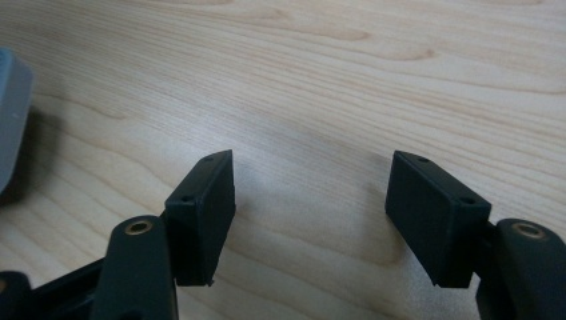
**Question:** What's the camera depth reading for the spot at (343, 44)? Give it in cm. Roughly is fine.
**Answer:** 15

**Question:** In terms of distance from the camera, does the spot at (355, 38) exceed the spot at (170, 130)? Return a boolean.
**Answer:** True

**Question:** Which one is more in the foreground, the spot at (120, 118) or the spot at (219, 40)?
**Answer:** spot at (120, 118)

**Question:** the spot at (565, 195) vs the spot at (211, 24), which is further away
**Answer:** spot at (211, 24)

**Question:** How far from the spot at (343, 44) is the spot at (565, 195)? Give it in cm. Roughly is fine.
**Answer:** 11

